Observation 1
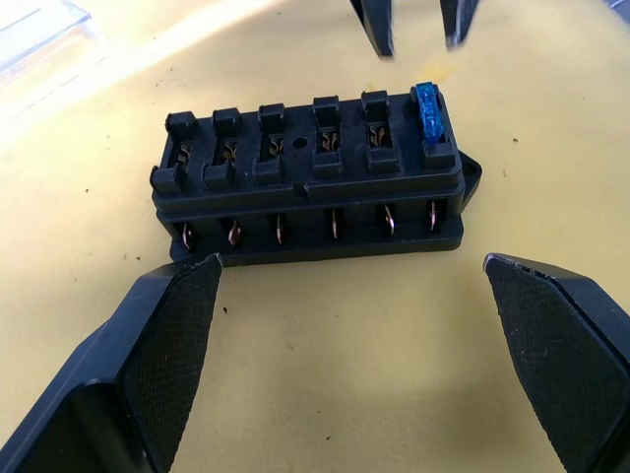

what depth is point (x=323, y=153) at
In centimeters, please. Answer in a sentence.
The depth is 11.9 cm.
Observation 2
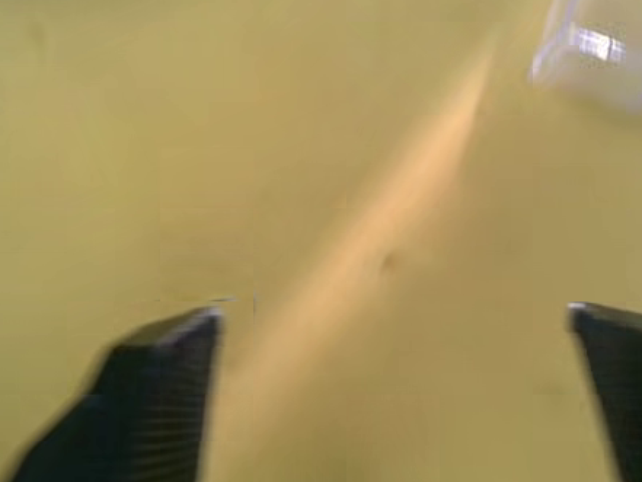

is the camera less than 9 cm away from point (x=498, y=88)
no
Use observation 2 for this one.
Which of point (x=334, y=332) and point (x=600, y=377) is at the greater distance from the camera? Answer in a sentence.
Point (x=334, y=332) is deeper.
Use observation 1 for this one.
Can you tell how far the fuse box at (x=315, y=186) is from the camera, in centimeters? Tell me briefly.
Maybe 10.7 cm.
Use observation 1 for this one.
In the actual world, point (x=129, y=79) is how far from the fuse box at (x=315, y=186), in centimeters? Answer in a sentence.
That's roughly 14.9 cm.
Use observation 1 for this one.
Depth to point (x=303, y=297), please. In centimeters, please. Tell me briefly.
Roughly 11.9 cm.
